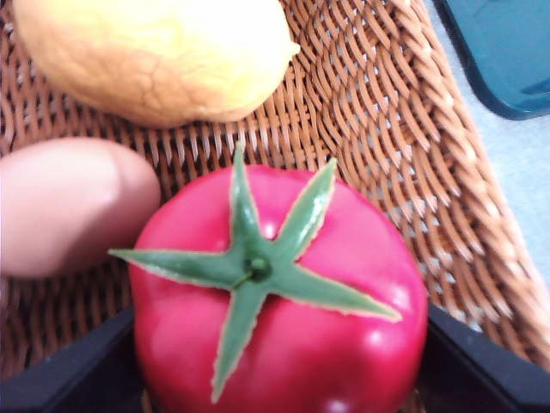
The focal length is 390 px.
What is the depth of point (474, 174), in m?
0.127
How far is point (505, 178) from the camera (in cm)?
20.8
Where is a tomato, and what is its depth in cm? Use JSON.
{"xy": [344, 344], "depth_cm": 7.9}
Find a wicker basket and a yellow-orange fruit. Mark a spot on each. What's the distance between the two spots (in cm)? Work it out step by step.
Wicker basket: pixel (413, 129), depth ≈ 14.2 cm
Yellow-orange fruit: pixel (155, 52), depth ≈ 12.3 cm
Difference in the image plane ≈ 9.0 cm
Depth difference = 14.2 − 12.3 = 1.9 cm
Distance = √(difference in the image plane² + depth difference²) = √(9.0² + 1.9²) = 9.2 cm
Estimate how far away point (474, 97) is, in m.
0.220
